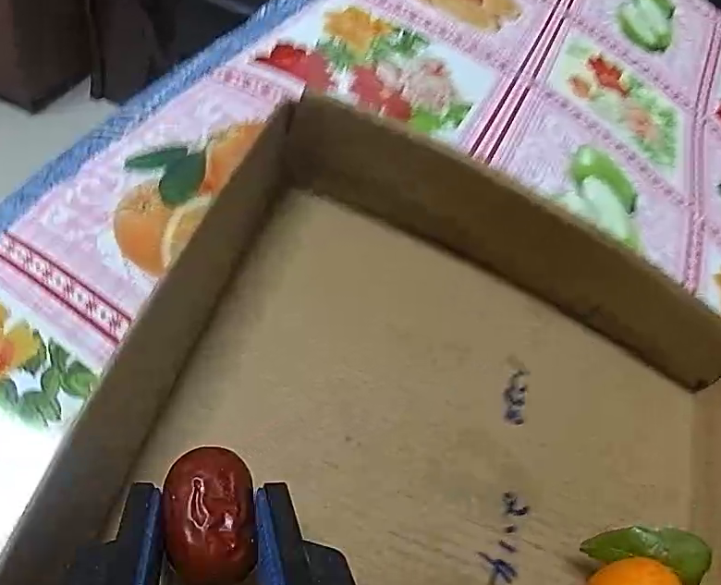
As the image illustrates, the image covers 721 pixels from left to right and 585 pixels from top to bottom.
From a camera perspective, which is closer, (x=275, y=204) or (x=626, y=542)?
(x=626, y=542)

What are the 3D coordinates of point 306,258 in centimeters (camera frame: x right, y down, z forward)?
(-1.7, -1.1, 18.3)

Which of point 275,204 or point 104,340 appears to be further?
point 275,204

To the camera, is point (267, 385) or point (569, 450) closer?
point (267, 385)

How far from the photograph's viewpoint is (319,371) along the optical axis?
0.529 feet

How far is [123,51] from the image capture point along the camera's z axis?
115.4cm

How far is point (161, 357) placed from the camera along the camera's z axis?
0.132m

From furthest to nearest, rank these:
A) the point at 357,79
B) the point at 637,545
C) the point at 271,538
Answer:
the point at 357,79 → the point at 637,545 → the point at 271,538

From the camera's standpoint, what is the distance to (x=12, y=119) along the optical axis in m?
1.200

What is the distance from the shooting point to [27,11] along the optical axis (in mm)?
978

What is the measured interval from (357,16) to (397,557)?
0.261 metres

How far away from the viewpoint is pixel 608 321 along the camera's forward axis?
0.203 meters

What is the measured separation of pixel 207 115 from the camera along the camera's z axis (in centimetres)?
21.3

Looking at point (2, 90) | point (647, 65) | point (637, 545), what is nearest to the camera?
point (637, 545)

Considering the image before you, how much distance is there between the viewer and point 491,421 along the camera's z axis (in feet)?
0.560

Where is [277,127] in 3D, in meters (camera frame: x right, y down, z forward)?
(-0.024, -0.051, 0.171)

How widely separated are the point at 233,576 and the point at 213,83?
0.641 ft

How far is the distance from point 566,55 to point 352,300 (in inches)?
10.20

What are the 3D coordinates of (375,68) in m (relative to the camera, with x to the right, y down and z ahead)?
(0.012, -0.107, 0.261)

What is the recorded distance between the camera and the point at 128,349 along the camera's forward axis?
0.113 meters

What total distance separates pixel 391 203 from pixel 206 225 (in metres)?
0.077

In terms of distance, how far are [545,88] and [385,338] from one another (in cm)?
20.4

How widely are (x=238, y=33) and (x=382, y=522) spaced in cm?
23.5
